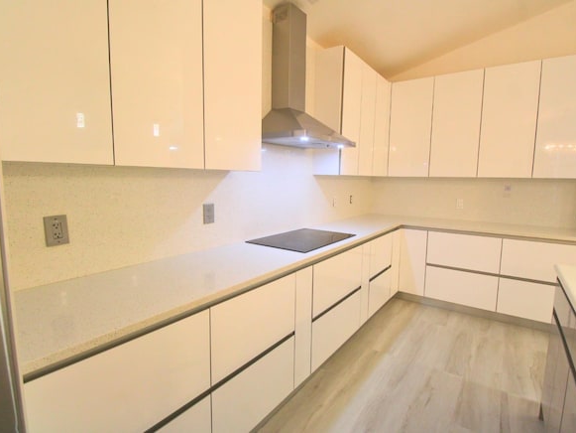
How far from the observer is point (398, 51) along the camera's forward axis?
123 inches

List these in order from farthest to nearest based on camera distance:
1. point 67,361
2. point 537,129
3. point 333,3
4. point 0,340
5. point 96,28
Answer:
point 537,129
point 333,3
point 96,28
point 67,361
point 0,340

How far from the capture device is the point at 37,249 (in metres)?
1.22

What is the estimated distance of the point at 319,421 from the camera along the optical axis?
5.69 ft

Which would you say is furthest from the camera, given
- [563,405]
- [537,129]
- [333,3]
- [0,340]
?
[537,129]

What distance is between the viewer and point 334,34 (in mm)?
2657

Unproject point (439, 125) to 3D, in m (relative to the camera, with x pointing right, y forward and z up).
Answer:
(1.60, 3.19, 0.96)

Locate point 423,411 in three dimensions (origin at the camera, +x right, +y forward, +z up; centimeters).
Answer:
(81, 179, -115)

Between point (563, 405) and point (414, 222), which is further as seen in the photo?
point (414, 222)

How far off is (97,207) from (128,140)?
1.32 feet

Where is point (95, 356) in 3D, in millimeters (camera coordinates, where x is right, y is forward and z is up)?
(-554, 902, -402)

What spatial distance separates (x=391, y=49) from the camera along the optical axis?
3.06m

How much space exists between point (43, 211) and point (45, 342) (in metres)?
0.60

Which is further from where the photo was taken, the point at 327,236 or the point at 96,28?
the point at 327,236

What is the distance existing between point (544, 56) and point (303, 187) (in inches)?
107

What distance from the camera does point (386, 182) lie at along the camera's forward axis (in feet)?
13.1

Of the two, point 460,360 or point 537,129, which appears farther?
point 537,129

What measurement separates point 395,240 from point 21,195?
2890 mm

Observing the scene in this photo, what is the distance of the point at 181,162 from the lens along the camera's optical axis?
1.37 meters

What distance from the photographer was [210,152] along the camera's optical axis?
149 cm

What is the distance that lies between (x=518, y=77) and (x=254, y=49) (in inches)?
102

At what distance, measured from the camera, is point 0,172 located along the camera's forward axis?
1.60ft

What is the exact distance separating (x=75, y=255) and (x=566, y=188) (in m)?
3.99
